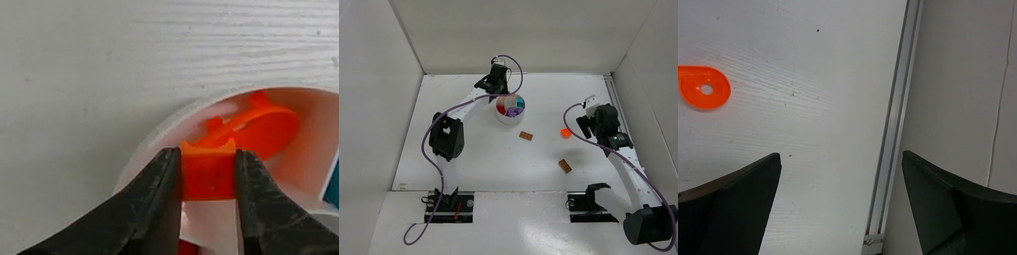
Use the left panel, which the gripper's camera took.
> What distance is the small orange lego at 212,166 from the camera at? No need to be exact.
6 in, roughly.
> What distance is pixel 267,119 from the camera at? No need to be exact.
8 in, roughly.
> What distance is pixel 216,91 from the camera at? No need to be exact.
11 in, roughly.
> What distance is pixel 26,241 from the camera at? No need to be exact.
11 in, roughly.
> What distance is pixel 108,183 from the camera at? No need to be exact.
11 in, roughly.
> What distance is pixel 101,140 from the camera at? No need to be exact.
11 in, roughly.
